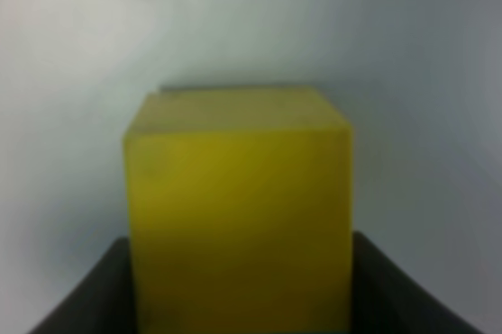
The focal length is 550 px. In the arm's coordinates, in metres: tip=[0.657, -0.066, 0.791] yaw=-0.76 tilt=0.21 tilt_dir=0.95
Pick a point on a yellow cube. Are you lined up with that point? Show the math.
Yellow cube: pixel (240, 210)
Where the gripper would land: (226, 265)
Offset right in the picture ≈ 0.002 m
Offset up in the picture ≈ 0.017 m
Picture right, in the arm's axes = (cos(yaw), sin(yaw)) = (cos(-0.76), sin(-0.76)) = (0.725, -0.689)
Picture up, in the arm's axes = (-sin(yaw), cos(yaw)) = (0.689, 0.725)
Move = offset right * picture right + offset up * picture up = 0.002 * (0.725, -0.689) + 0.017 * (0.689, 0.725) = (0.013, 0.011) m
Goal = tip + move = (0.657, -0.066) + (0.013, 0.011) = (0.670, -0.055) m
Length of the move = sqrt(0.013^2 + 0.011^2) = 0.017 m
Lined up (within 0.02 m)? 0.017 < 0.02, so yes
